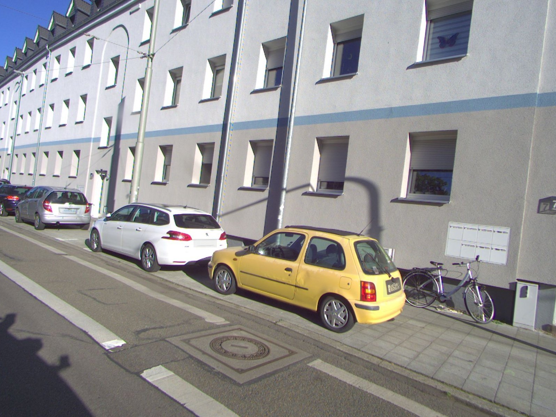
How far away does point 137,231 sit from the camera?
26.2ft

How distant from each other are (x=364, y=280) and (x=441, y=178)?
446cm

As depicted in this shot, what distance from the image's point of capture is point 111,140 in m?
17.2

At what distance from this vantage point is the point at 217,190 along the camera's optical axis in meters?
11.8

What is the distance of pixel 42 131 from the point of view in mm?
23508

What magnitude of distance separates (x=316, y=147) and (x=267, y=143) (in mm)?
2088

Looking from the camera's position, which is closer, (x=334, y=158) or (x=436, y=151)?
(x=436, y=151)

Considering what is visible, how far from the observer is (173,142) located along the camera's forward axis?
538 inches

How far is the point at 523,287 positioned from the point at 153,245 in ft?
24.2

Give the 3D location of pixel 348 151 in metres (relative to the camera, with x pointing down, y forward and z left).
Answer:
(-1.48, 9.32, -1.89)

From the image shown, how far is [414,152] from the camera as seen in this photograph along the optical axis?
26.9 feet

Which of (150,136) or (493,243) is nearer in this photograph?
(493,243)

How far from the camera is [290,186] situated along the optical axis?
9.92 m

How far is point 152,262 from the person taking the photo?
745 cm

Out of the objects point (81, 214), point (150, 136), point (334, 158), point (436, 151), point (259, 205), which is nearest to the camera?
point (436, 151)

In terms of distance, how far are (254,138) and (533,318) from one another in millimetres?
8218

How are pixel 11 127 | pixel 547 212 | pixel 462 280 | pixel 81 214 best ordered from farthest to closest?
1. pixel 11 127
2. pixel 81 214
3. pixel 462 280
4. pixel 547 212

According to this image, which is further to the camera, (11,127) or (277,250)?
(11,127)

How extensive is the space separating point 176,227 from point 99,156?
13.1m

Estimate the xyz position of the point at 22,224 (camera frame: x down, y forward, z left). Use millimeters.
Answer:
(627, 13973, 10487)

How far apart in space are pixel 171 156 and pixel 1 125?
3035 centimetres

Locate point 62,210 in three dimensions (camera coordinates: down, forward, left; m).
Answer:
(0.06, 12.65, 8.00)

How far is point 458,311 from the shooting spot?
692 centimetres
